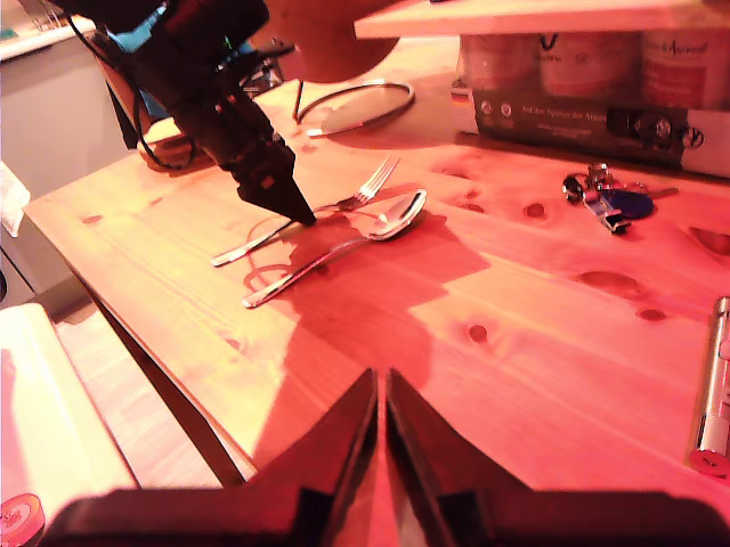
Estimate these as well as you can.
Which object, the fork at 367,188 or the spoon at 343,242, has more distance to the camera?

The fork

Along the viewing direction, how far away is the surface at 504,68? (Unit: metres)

~0.538 m

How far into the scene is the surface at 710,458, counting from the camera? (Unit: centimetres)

~23.4 cm

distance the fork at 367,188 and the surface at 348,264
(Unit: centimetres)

~14.0 cm

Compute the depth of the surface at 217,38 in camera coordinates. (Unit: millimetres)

~403 mm

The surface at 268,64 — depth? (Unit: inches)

~17.0 in

